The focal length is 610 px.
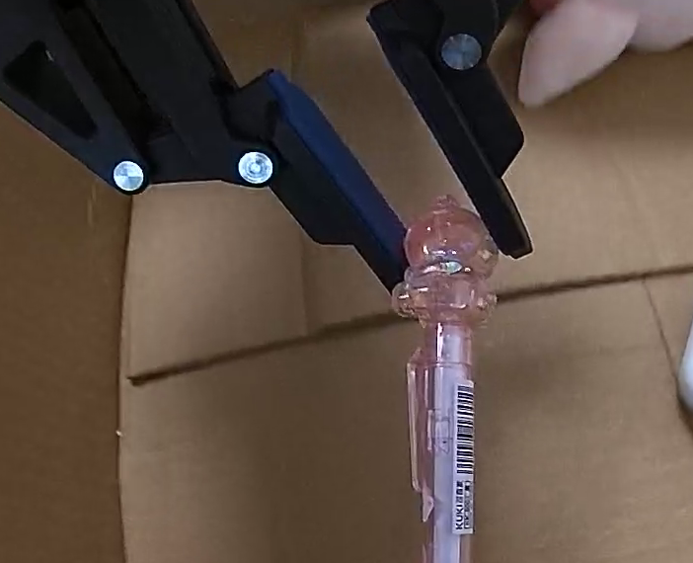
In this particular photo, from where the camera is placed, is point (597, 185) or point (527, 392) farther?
point (597, 185)

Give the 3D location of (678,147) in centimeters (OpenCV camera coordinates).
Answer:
(10.9, -5.2, 18.3)

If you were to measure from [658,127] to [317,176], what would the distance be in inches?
5.32

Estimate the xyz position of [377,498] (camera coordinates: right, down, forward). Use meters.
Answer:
(0.008, 0.056, 0.150)

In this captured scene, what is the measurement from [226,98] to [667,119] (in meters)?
0.154

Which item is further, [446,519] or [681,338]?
[681,338]

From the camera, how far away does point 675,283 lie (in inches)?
6.27

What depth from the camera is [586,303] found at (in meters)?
0.162

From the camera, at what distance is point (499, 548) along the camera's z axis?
13.5 centimetres

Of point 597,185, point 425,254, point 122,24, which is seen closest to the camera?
point 122,24

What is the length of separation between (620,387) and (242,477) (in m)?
0.108

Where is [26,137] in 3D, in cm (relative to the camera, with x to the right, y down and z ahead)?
(-10.6, -5.4, 17.9)

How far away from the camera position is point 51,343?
0.166m

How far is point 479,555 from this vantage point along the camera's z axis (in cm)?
13.6

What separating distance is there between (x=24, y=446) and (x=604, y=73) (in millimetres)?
226

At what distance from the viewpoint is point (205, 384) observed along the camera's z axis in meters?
0.180

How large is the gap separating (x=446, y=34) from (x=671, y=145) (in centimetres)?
12.2

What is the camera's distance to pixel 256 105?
0.116m

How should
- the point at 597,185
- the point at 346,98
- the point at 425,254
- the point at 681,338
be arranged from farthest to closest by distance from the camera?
1. the point at 346,98
2. the point at 597,185
3. the point at 681,338
4. the point at 425,254

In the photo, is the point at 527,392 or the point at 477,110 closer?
the point at 477,110

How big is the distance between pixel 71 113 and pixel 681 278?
0.165 m

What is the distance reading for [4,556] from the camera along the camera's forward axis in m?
0.121

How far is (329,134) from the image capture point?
12.2 centimetres
